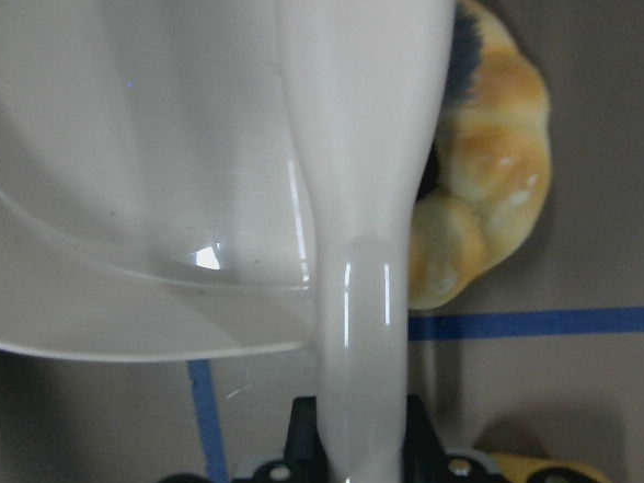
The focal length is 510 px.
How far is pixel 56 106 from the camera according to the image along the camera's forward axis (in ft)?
0.61

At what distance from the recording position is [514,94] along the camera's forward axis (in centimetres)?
15.8

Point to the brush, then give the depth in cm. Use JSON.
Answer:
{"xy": [366, 200], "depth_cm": 12.5}

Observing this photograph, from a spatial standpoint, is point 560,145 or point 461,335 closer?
point 560,145

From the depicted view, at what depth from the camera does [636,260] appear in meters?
0.17

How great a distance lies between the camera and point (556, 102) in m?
0.16

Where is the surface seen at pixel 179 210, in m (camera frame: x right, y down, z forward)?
(-0.054, -0.012, 0.192)

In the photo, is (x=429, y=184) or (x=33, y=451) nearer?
(x=429, y=184)

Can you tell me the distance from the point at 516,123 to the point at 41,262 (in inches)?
6.80

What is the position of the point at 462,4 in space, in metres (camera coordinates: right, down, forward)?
(0.044, -0.074, 0.157)

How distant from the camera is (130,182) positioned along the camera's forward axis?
19.1 centimetres

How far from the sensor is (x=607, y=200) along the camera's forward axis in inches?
6.71

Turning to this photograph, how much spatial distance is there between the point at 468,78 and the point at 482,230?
0.05m

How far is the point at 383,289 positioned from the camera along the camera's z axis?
0.415 ft

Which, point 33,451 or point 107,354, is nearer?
point 107,354

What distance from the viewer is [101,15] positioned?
0.571ft

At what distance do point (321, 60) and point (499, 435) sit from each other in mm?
159

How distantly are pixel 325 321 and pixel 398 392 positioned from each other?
0.085 ft
